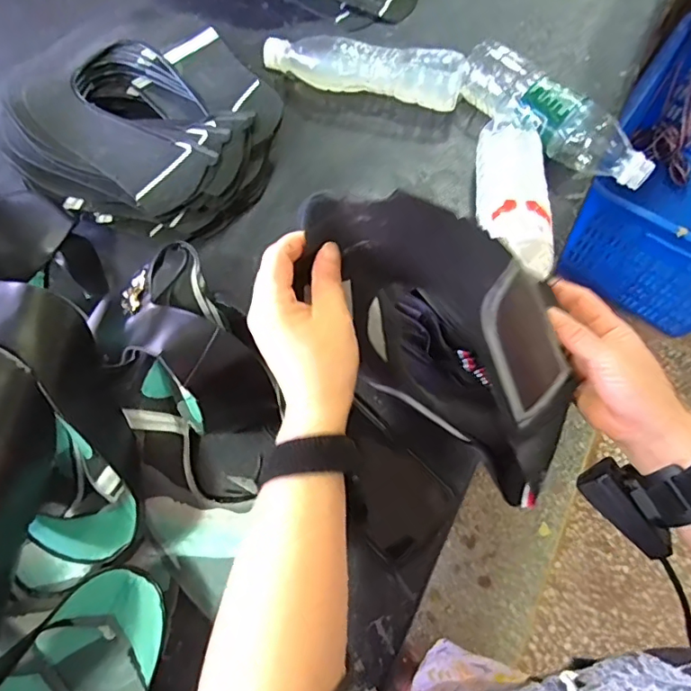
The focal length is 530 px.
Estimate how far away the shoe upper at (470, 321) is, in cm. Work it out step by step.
Edges: (306, 207), (562, 429)
True span ≈ 23.5 cm
Span in pixels = √((562 − 306)² + (429 − 207)²) = 339 px
Distance = focal length × true span / span in pixels = 530 × 23.5 / 339 = 36.7 cm
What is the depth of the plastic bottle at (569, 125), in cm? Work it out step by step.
Edges: (467, 57), (647, 179)
True span ≈ 23.1 cm
Span in pixels = √((647 − 467)² + (179 − 57)²) = 217 px
Distance = focal length × true span / span in pixels = 530 × 23.1 / 217 = 56.4 cm
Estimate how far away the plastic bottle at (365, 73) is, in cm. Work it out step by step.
Edges: (262, 58), (462, 83)
True span ≈ 23.0 cm
Span in pixels = √((462 − 262)² + (83 − 58)²) = 202 px
Distance = focal length × true span / span in pixels = 530 × 23.0 / 202 = 60.3 cm
